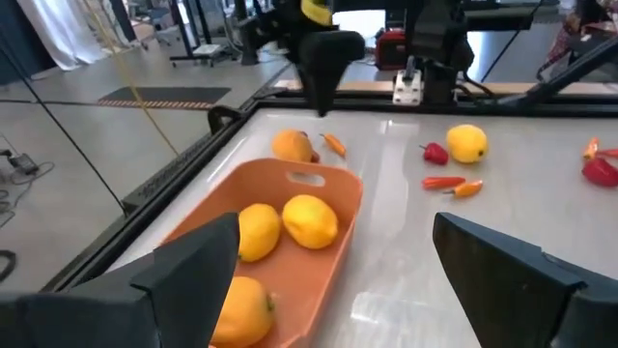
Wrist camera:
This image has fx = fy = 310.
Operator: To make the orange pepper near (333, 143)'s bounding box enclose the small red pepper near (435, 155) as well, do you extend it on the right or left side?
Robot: Right.
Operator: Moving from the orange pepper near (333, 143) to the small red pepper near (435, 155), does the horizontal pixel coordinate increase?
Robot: Yes.
